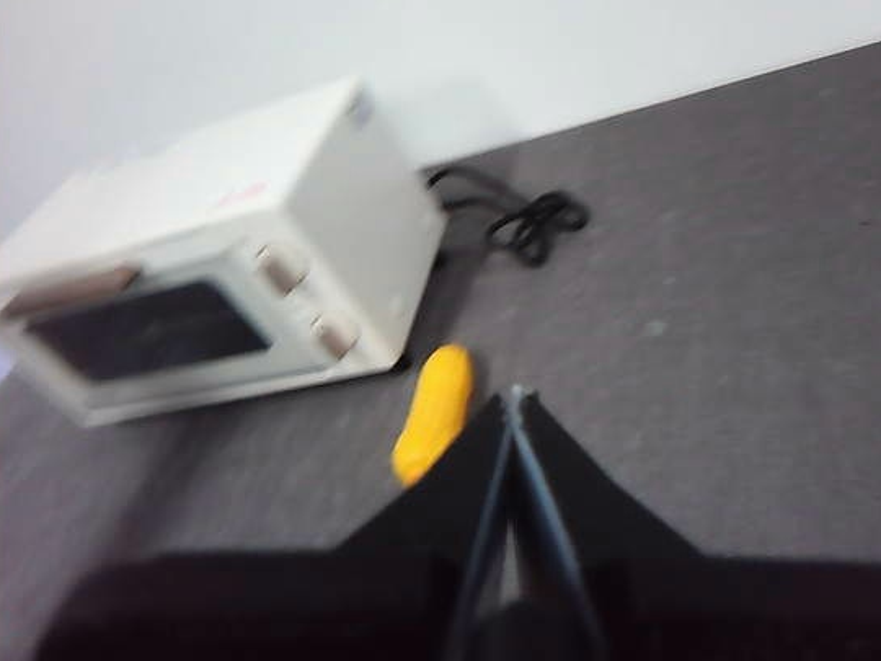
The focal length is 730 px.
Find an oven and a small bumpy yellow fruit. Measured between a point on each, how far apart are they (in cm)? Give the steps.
Oven: at (214, 248), depth ≈ 54.1 cm
Small bumpy yellow fruit: at (433, 412), depth ≈ 54.1 cm
Difference across the image ≈ 20.0 cm
Depth difference = 54.1 - 54.1 = 0.0 cm
Straight-line distance = √(difference across the image² + depth difference²) = √(20.0² + 0.0²) = 20.0 cm
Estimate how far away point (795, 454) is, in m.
0.45
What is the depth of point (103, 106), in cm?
94.9
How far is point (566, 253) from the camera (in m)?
0.68
